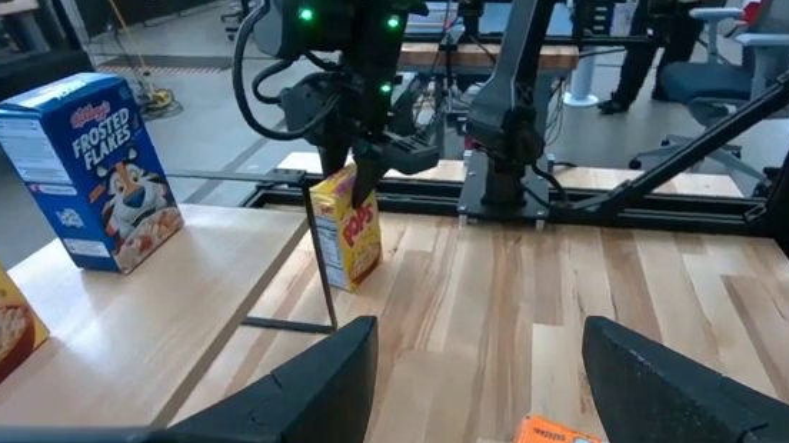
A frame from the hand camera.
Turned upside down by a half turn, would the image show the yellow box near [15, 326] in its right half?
Yes
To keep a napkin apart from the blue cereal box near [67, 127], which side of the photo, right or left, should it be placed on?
Right
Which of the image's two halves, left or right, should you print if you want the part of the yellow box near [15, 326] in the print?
Left
